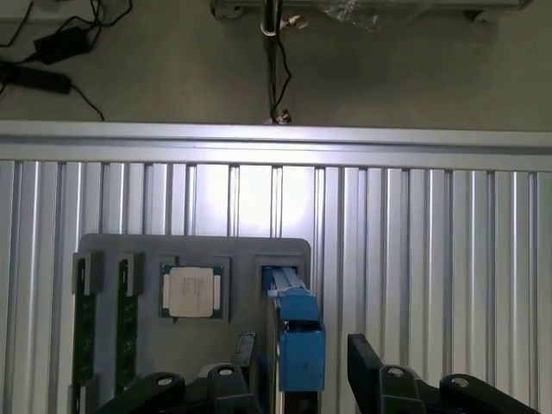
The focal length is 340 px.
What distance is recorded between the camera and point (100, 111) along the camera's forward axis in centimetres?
115.1

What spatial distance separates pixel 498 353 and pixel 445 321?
5.6 centimetres

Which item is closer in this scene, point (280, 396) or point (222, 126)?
point (280, 396)

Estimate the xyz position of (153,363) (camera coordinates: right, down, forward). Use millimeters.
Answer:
(-106, 134, 295)

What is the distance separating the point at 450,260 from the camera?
309mm

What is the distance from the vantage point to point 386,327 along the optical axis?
30.5 centimetres

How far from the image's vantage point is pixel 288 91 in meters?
1.143

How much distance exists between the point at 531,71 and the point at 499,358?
1.263m

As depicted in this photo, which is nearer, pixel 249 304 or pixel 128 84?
pixel 249 304

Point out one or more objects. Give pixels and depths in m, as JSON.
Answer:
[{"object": "chip", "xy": [191, 291], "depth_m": 0.283}]

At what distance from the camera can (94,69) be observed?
3.796 feet

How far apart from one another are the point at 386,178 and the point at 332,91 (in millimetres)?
917

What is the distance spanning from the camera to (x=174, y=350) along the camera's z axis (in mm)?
296

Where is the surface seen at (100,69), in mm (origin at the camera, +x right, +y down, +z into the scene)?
(-602, -488, 1157)

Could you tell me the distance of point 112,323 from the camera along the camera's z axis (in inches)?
11.63

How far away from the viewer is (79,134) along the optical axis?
0.308 meters

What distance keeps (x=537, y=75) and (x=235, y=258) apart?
54.33 inches
